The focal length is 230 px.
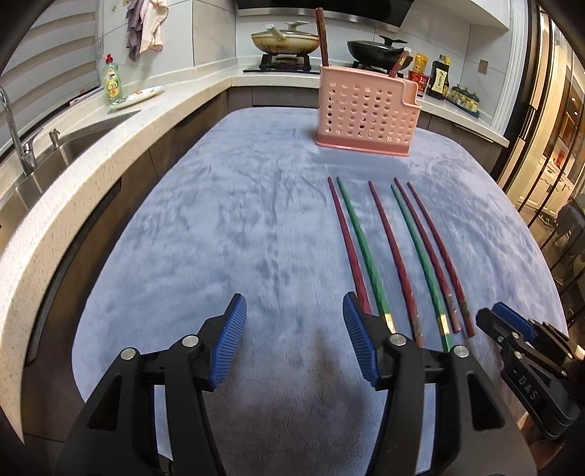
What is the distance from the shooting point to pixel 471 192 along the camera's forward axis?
12.42 inches

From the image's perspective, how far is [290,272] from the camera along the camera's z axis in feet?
0.66

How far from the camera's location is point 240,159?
333 millimetres

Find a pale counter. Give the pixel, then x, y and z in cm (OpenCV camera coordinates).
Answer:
(110, 147), at (-28.4, -14.1, 24.1)

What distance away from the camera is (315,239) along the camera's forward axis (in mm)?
228

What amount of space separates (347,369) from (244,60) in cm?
146.5

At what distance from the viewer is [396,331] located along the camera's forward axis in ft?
0.53

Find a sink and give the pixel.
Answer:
(48, 161)

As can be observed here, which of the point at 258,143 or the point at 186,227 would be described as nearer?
the point at 186,227

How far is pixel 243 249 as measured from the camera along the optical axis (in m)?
0.22

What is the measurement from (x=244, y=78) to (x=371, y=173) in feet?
2.08

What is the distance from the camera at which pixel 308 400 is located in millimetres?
128

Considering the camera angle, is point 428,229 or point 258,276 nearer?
point 258,276

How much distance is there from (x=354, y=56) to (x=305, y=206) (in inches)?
39.53

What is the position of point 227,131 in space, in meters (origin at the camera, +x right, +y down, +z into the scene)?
(-0.137, -0.219, 0.416)

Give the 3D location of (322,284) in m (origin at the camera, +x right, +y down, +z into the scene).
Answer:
(0.026, 0.041, 0.194)

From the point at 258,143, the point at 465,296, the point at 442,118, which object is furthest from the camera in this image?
the point at 442,118

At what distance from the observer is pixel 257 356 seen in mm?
149

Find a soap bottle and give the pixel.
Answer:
(112,82)

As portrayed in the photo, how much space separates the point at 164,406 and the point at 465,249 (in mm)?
352
